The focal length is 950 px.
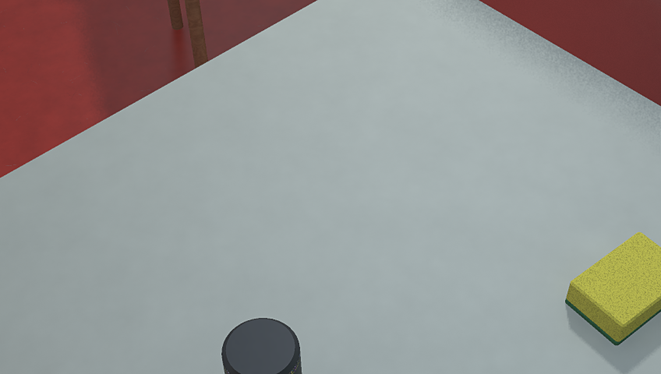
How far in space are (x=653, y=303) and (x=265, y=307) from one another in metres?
0.385

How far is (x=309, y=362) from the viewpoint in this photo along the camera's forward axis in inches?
36.46

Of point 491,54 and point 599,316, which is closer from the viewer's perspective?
point 599,316

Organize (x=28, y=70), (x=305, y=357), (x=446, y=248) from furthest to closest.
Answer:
(x=28, y=70) → (x=446, y=248) → (x=305, y=357)

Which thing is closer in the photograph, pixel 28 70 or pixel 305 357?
pixel 305 357

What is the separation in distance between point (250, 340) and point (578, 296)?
345 millimetres

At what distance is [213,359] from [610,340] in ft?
1.284

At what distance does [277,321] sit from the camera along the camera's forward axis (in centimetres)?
81.4

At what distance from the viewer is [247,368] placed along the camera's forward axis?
78.2 cm

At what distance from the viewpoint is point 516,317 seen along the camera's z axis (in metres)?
0.958

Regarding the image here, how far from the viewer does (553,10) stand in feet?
4.651

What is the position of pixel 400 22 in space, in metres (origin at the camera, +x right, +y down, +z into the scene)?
(0.094, -0.223, 1.284)

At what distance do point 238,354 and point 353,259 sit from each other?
251 mm

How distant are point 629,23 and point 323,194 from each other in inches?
21.43

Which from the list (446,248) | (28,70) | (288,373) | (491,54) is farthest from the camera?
(28,70)

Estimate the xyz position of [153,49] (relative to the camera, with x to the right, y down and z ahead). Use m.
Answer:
(-0.418, -0.326, 2.249)

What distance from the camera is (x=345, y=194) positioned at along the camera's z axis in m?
1.074

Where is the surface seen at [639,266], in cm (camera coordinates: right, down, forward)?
(31.1, 8.0, 95.4)

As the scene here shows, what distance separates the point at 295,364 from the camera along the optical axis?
788mm

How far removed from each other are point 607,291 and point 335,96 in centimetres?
42.6

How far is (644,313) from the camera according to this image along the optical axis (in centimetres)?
92.3

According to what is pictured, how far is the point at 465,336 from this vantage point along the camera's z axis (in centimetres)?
94.4

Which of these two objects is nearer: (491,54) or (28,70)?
(491,54)
